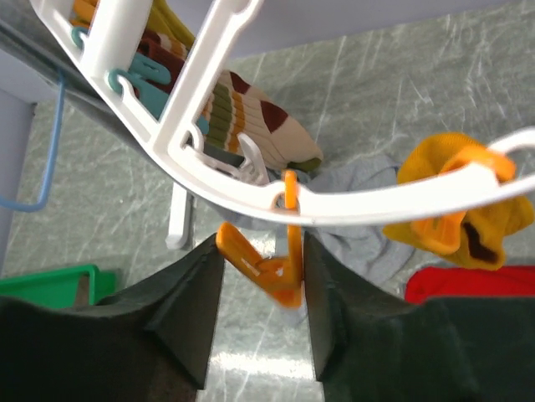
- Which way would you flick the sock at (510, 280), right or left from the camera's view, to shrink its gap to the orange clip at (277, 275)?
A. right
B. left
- B
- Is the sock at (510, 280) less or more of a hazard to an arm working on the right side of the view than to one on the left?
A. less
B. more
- B
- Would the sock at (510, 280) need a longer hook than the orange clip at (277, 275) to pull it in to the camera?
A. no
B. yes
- B
